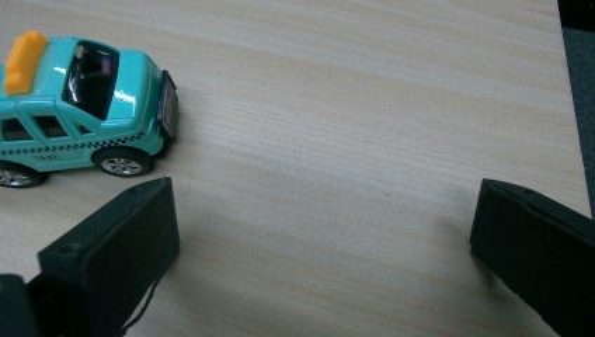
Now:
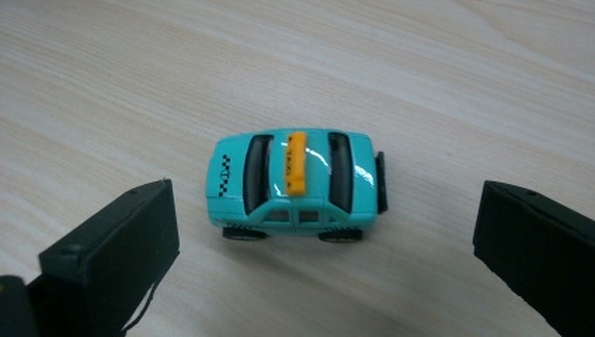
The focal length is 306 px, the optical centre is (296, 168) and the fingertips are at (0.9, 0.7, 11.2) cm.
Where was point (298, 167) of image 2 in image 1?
[12, 58]
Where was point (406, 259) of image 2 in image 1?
[206, 185]
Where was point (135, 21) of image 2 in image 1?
out of view
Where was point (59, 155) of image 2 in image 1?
out of view
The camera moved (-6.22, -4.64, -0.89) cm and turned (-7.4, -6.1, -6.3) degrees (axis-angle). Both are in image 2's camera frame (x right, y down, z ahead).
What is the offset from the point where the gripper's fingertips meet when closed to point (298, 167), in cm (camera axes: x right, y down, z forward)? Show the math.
Match in image 1: (12, 58)
Lens distortion: small
Corrected for the turn = (12, 58) rotated by (7.4, 6.1, 6.3) degrees = (68, -6)
Shift in x = 68 - 298 = -230 px
Pixels from centre = 68 - 296 = -228 px
Depth = (focal length * move right - pixels from centre * move ahead) / shift = (306 * (-6.22) - (-228) * (-0.89)) / (-230) = (-1903.32 - 202.92) / (-230) = -2106.24 / (-230) = 9.2 cm
Right of the camera = (x - centre x) * depth / focal length = (298 - 296) * 9.2 / 306 = 0.1 cm
Down from the camera = (y - centre y) * depth / focal length = (167 - 168) * 9.2 / 306 = 0.0 cm
From the fingertips = (right, down, depth) - fingertips = (0.1, 0.0, 9.2) - (0.9, 0.7, 11.2) = (-0.8, -0.7, -2.0) cm
Would the fingertips close on that exact spot? maybe
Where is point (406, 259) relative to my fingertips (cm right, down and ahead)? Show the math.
Match in image 1: (206, 185)
Lens distortion: small
Corrected for the turn = (206, 185) rotated by (7.4, 6.1, 6.3) degrees = (241, 138)
Shift in x = 241 - 406 = -165 px
Pixels from centre = 241 - 296 = -55 px
Depth = (focal length * move right - pixels from centre * move ahead) / shift = (306 * (-6.22) - (-55) * (-0.89)) / (-165) = (-1903.32 - 48.95) / (-165) = -1952.27 / (-165) = 11.8 cm
Right of the camera = (x - centre x) * depth / focal length = (406 - 296) * 11.8 / 306 = 4.2 cm
Down from the camera = (y - centre y) * depth / focal length = (259 - 168) * 11.8 / 306 = 3.5 cm
From the fingertips = (right, down, depth) - fingertips = (4.2, 3.5, 11.8) - (0.9, 0.7, 11.2) = (3.3, 2.8, 0.6) cm
Would the fingertips close on that exact spot? no
